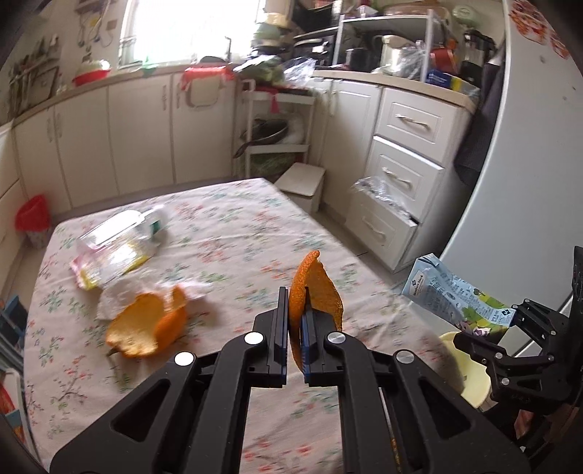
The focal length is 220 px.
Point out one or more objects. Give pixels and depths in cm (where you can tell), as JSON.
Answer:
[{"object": "cream tablecloth", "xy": [233, 233], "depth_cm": 33.5}, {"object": "small bin", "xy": [33, 219]}]

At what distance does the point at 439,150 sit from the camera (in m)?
0.575

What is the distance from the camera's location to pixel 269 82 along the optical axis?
0.877 m

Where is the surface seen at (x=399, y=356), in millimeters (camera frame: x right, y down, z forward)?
(37, 40, 62)

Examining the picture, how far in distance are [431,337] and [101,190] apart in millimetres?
1523

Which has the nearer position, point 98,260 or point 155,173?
point 98,260

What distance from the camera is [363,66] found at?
925mm

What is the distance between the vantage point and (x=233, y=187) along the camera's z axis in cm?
45.4

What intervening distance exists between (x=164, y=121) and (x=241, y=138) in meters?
0.448

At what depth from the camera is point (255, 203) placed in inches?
16.26

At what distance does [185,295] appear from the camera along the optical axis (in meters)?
0.198

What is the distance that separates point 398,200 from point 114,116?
55.57 inches

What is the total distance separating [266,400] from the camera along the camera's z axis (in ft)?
0.508

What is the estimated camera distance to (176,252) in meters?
0.288

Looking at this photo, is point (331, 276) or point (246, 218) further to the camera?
point (246, 218)

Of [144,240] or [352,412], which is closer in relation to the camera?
[352,412]

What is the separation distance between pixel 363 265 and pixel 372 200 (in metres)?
0.621

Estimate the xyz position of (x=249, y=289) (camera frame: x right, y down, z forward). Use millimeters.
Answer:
(-48, 61, 256)
